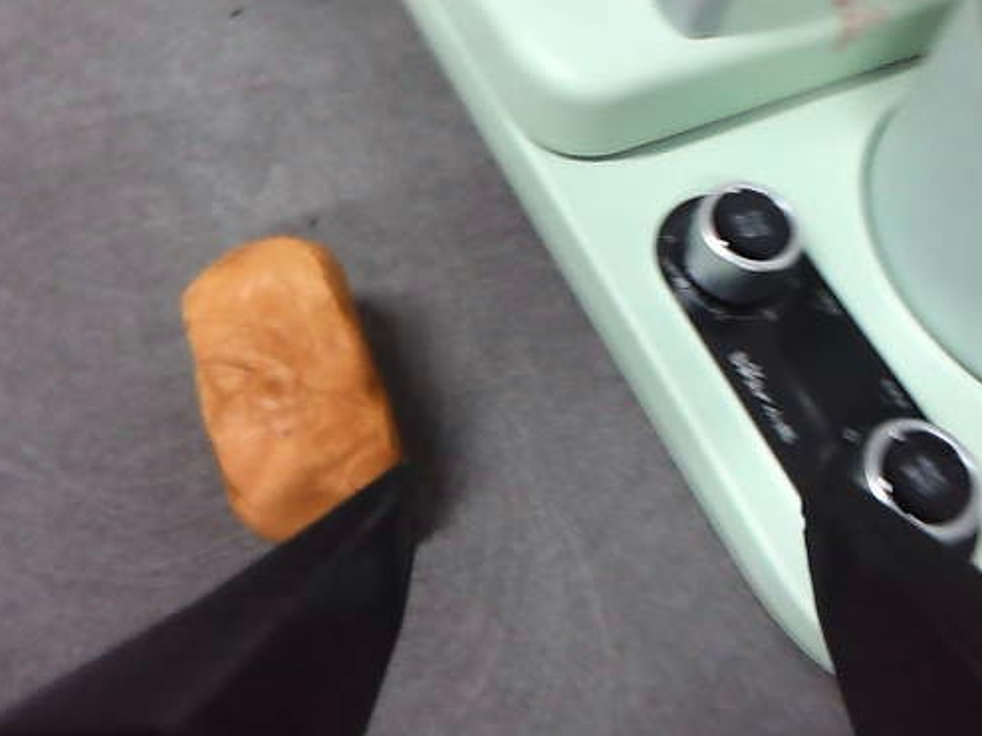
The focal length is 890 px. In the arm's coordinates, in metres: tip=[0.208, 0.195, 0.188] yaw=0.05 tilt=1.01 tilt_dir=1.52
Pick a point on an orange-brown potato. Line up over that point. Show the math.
Orange-brown potato: pixel (296, 409)
Spot straight below the gripper: (512, 720)
Error right in the picture ≈ -0.068 m
Error up in the picture ≈ 0.066 m
Picture right, in the arm's axes = (cos(yaw), sin(yaw)) = (cos(0.05), sin(0.05)) = (0.999, 0.050)
Picture up, in the arm's axes = (-sin(yaw), cos(yaw)) = (-0.050, 0.999)
Move = error right * picture right + error up * picture up = -0.068 * (0.999, 0.050) + 0.066 * (-0.050, 0.999) = (-0.071, 0.063) m
Goal = tip + move = (0.208, 0.195) + (-0.071, 0.063) = (0.137, 0.258) m
Distance to move = sqrt((-0.071)^2 + 0.063^2) = 0.095 m
Lined up before the move (within 0.02 m)? 0.095 >= 0.02, so no
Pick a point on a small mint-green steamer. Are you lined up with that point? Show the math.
Small mint-green steamer: pixel (635, 72)
Spot straight below the gripper: (512, 720)
Error right in the picture ≈ 0.018 m
Error up in the picture ≈ 0.166 m
Picture right, in the arm's axes = (cos(yaw), sin(yaw)) = (cos(0.05), sin(0.05)) = (0.999, 0.050)
Picture up, in the arm's axes = (-sin(yaw), cos(yaw)) = (-0.050, 0.999)
Move = error right * picture right + error up * picture up = 0.018 * (0.999, 0.050) + 0.166 * (-0.050, 0.999) = (0.010, 0.167) m
Goal = tip + move = (0.208, 0.195) + (0.010, 0.167) = (0.218, 0.362) m
Distance to move = sqrt(0.010^2 + 0.167^2) = 0.167 m
Lined up (within 0.02 m)? 0.167 >= 0.02, so no
